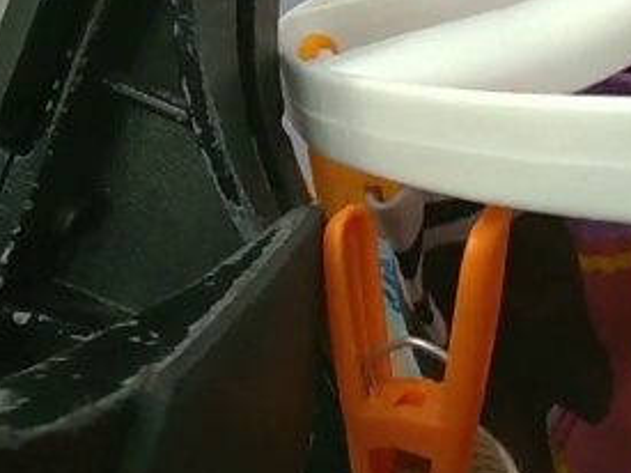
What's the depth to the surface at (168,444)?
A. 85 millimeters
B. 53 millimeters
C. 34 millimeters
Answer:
A.
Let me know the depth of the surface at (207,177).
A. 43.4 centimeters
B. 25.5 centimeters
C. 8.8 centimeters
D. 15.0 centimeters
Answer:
D.
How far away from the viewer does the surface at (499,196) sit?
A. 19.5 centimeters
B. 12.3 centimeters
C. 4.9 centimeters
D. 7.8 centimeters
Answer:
B.
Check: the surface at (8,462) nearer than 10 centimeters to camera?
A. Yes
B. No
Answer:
A.
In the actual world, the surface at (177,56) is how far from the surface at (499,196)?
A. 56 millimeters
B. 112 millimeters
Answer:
A.
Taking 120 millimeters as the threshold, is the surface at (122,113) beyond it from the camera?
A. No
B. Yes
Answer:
B.
